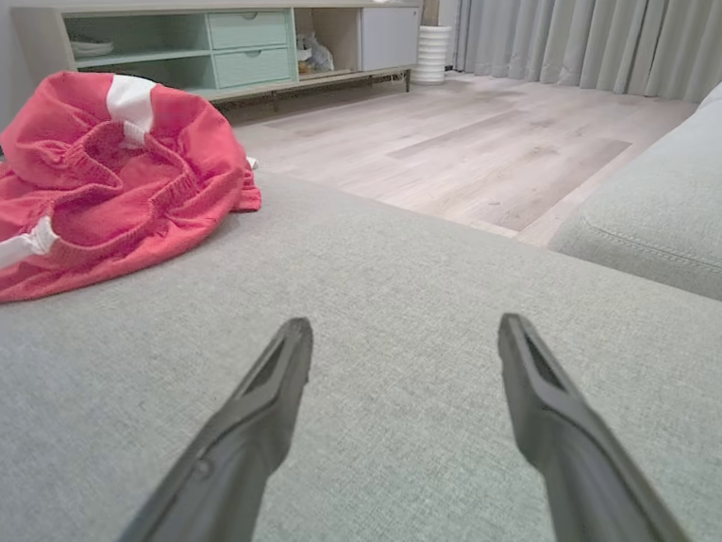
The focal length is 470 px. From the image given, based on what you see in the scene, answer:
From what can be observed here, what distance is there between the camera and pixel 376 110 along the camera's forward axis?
8.478 feet

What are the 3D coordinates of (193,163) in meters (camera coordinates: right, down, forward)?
(-0.137, -0.088, 0.400)

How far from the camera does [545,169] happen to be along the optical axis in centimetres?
172.0

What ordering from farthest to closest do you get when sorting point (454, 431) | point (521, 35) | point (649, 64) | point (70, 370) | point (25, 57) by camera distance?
point (521, 35) → point (649, 64) → point (25, 57) → point (70, 370) → point (454, 431)

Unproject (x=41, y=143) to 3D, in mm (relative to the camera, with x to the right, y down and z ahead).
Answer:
(-239, -96, 368)

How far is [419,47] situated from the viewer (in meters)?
3.011

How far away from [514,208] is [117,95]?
48.24 inches

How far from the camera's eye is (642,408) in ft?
0.666

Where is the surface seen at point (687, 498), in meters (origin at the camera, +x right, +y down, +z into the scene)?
(0.125, 0.087, 0.163)

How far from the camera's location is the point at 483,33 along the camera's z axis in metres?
3.672

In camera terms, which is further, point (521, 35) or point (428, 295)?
point (521, 35)

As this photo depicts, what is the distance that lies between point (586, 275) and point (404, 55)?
289.8cm

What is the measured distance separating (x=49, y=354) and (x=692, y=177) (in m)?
0.681

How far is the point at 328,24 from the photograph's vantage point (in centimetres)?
271.4

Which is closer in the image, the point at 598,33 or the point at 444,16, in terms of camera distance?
the point at 598,33

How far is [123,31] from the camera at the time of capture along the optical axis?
77.71 inches

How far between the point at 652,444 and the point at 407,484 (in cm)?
10.7

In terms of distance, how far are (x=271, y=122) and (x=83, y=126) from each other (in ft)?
6.710

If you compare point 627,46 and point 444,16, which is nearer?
point 627,46

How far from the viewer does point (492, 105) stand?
107.76 inches

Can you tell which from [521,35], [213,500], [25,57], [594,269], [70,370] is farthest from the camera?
[521,35]

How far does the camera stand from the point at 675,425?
0.193m

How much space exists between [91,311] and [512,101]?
116.86 inches
